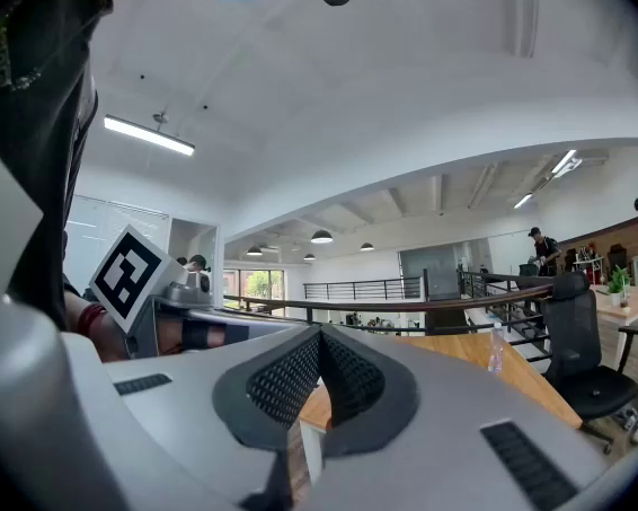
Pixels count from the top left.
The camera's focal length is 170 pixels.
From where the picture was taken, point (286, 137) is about 226.5 cm away.
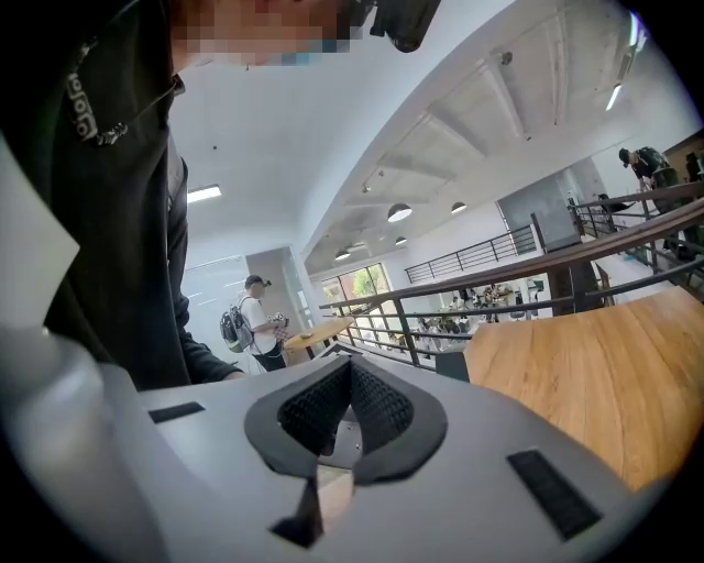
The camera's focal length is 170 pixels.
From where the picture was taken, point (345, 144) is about 122.4 cm away.
